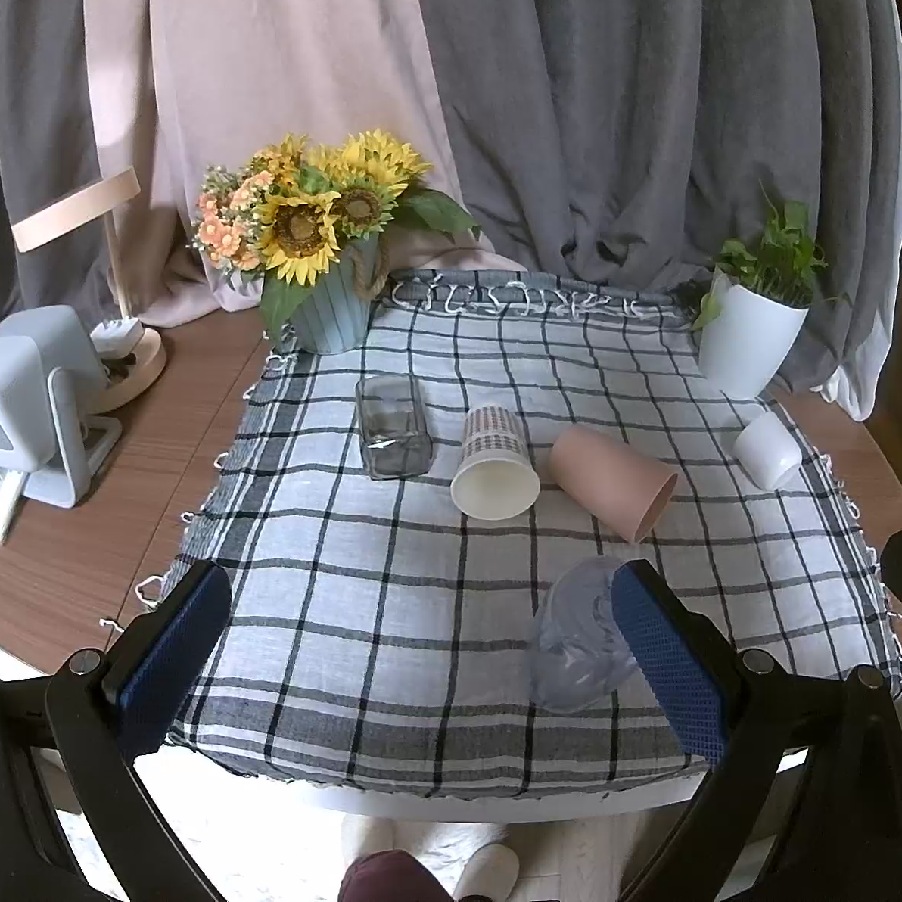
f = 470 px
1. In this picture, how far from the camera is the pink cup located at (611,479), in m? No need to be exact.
0.36 meters
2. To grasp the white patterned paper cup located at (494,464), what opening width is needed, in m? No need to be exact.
0.06 meters
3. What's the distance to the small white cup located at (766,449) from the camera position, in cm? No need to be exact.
39 centimeters
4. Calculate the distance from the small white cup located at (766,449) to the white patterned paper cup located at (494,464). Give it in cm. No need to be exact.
30 centimeters
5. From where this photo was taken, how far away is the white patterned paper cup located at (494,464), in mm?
372 millimeters
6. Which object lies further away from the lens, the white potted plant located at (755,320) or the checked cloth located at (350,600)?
the white potted plant
